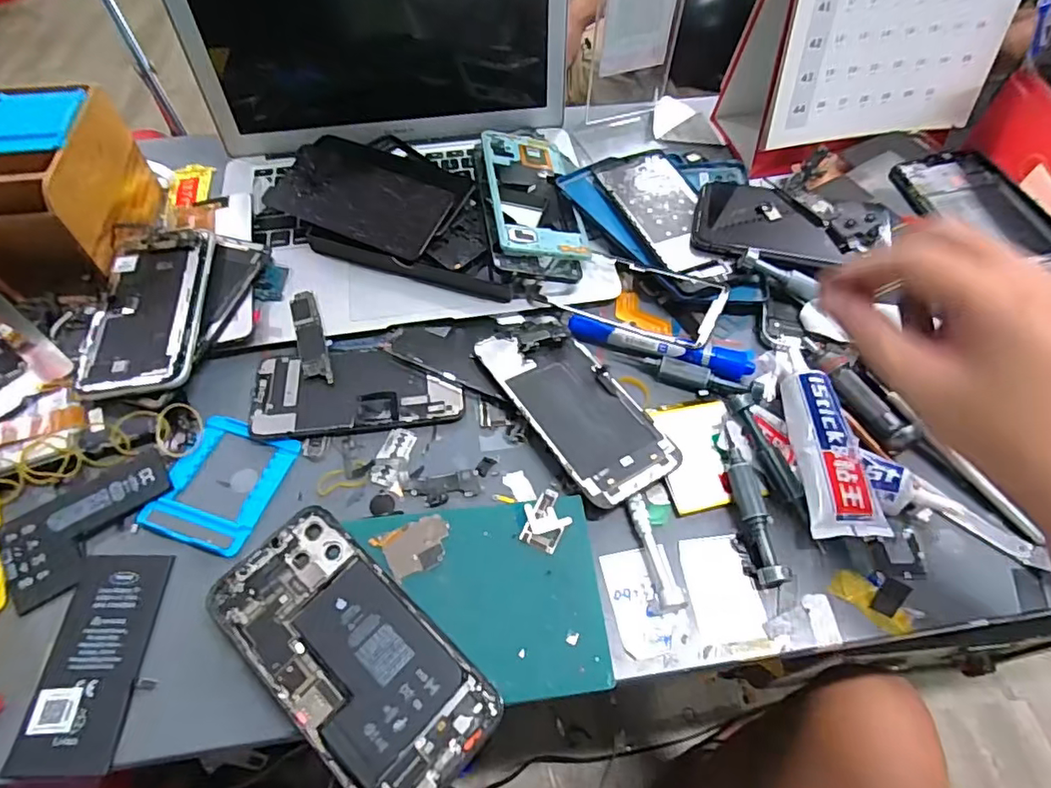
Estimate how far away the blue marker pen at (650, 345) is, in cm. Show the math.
Opposite edges: (566, 323), (755, 371)
Real span parallel to the image plane ≈ 14.2 cm
Apparent span = √((755 − 566)² + (371 − 323)²) = 195 px
Focal length ≈ 570 px
Distance from the camera = focal length × real span / apparent span = 570 × 14.2 / 195 = 41.5 cm
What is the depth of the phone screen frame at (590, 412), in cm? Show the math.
Opposite edges: (518, 326), (648, 488)
Real span parallel to the image plane ≈ 14.4 cm
Apparent span = √((648 − 518)² + (488 − 326)²) = 208 px
Distance from the camera = focal length × real span / apparent span = 570 × 14.4 / 208 = 39.5 cm
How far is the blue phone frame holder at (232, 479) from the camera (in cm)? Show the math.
Opposite edges: (245, 422), (174, 540)
Real span parallel to the image plane ≈ 8.8 cm
Apparent span = √((245 − 174)² + (540 − 422)²) = 138 px
Distance from the camera = focal length × real span / apparent span = 570 × 8.8 / 138 = 36.3 cm
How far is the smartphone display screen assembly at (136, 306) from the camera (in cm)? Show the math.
Opposite edges: (161, 232), (131, 396)
Real span parallel to the image plane ≈ 12.1 cm
Apparent span = √((161 − 131)² + (396 − 232)²) = 167 px
Distance from the camera = focal length × real span / apparent span = 570 × 12.1 / 167 = 41.3 cm
